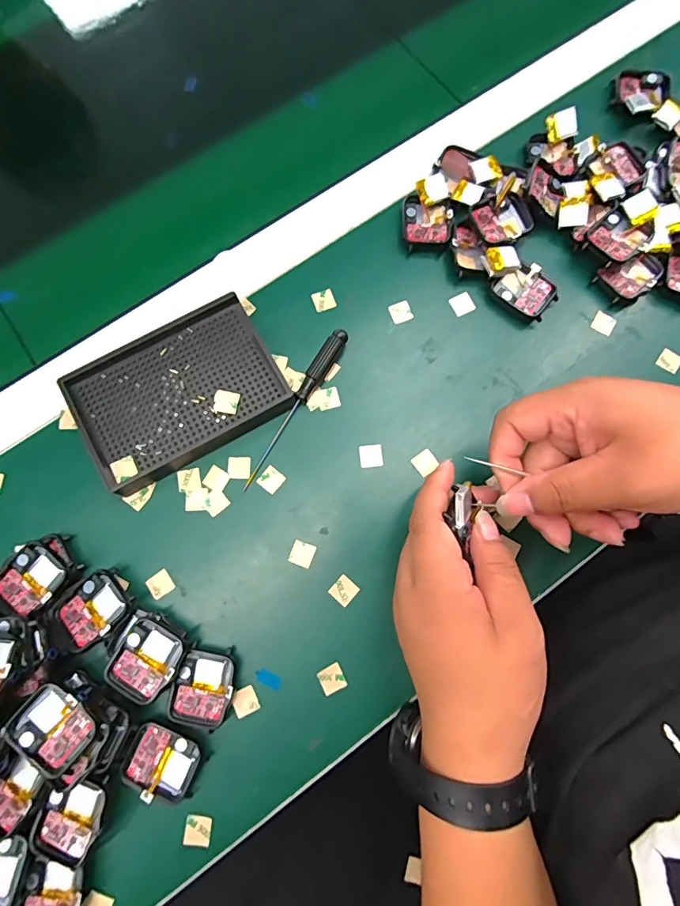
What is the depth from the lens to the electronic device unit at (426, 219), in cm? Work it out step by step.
Edge pixels: (412, 192), (412, 250)
Actual size parallel to the image plane: about 4.5 cm
Size in the image = 250 - 192 = 58 px
Focal length: about 450 px
Distance = focal length * actual size / size in the image = 450 * 4.5 / 58 = 34.9 cm
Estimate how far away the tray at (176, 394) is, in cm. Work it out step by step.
Edge pixels: (84, 442), (269, 351)
Actual size parallel to the image plane: about 14.6 cm
Size in the image = sqrt((269 - 84)^2 + (442 - 351)^2) = 206 px
Distance = focal length * actual size / size in the image = 450 * 14.6 / 206 = 31.9 cm
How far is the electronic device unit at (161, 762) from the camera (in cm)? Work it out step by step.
Edge pixels: (176, 732), (145, 802)
Actual size parallel to the image plane: about 4.7 cm
Size in the image = sqrt((176 - 145)^2 + (802 - 732)^2) = 77 px
Distance = focal length * actual size / size in the image = 450 * 4.7 / 77 = 27.5 cm
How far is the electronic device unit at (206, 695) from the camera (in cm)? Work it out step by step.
Edge pixels: (213, 651), (194, 727)
Actual size parallel to the image plane: about 4.9 cm
Size in the image = sqrt((213 - 194)^2 + (727 - 651)^2) = 78 px
Distance = focal length * actual size / size in the image = 450 * 4.9 / 78 = 28.3 cm
